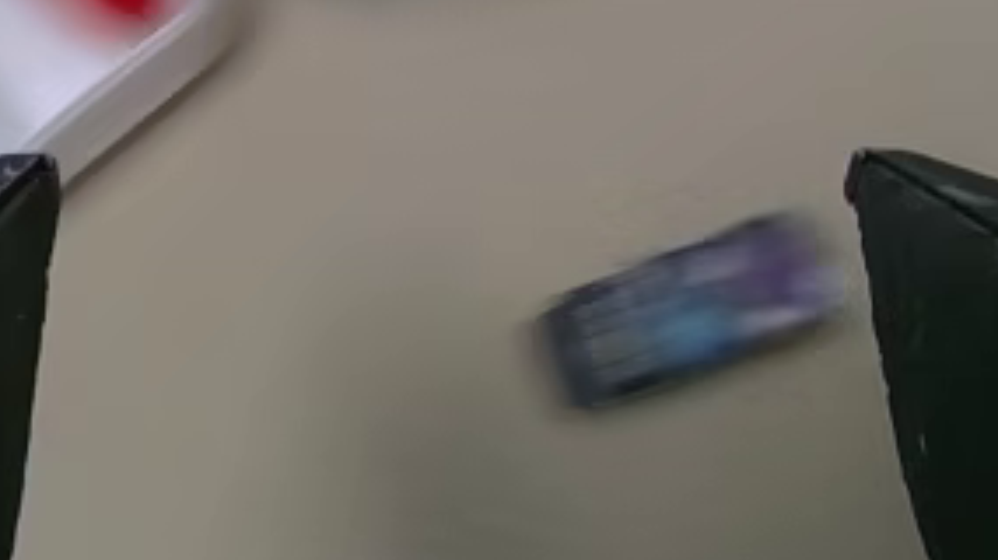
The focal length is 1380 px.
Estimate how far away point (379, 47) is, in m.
0.221
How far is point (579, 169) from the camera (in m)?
0.212
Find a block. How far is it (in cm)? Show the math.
Position in the image: (684, 309)
Endpoints: (667, 253), (715, 374)
Span in the image = sqrt((715 - 667)^2 + (374 - 253)^2) = 130 px
True span: about 1.8 cm
Distance from the camera = focal length * true span / span in the image = 1380 * 1.8 / 130 = 19.1 cm
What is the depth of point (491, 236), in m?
0.210
